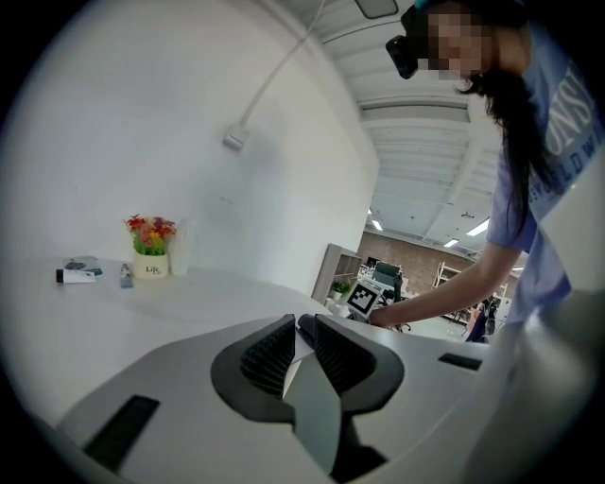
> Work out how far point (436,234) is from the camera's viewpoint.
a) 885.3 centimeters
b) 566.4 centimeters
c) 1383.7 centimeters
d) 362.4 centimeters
d
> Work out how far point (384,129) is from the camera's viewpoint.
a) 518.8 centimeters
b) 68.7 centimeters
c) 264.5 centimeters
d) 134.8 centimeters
d
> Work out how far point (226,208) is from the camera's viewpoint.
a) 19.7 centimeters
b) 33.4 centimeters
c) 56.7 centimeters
c
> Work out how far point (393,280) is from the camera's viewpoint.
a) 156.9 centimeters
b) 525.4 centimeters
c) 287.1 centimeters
c
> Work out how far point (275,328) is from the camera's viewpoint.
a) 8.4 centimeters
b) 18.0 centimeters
a
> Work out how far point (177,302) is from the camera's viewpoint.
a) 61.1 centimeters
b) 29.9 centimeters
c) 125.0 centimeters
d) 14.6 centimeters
b
